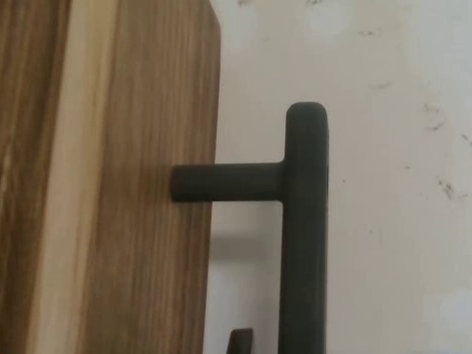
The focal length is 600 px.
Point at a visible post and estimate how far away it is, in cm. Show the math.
Position in the image: (227, 183)
Opposite edges: (170, 183), (281, 181)
Span in the image = √((281 - 170)² + (183 - 181)²) = 111 px
Physical span ≈ 4.0 cm
Depth = focal length × physical span / span in the image = 600 × 4.0 / 111 = 21.6 cm
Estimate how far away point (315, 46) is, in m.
0.286
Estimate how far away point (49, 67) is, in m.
0.154
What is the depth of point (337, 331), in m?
0.250
